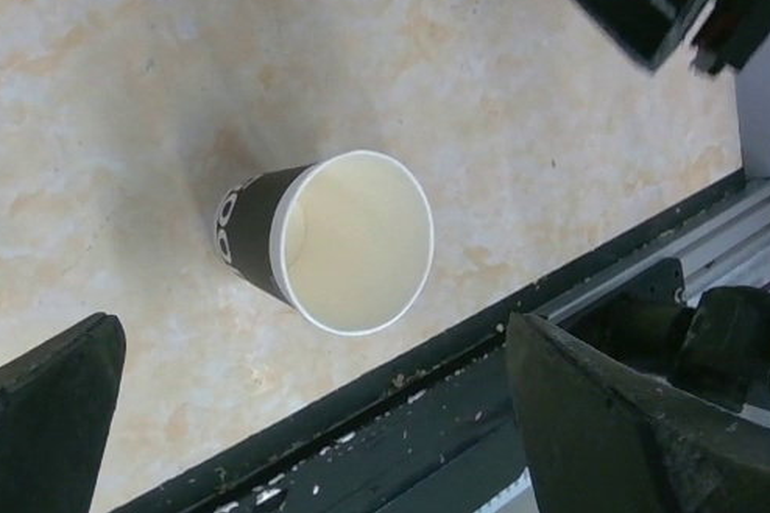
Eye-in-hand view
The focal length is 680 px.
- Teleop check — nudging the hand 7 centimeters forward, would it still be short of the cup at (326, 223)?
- Yes.
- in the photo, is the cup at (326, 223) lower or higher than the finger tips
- Higher.
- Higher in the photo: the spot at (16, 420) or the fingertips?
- The fingertips.
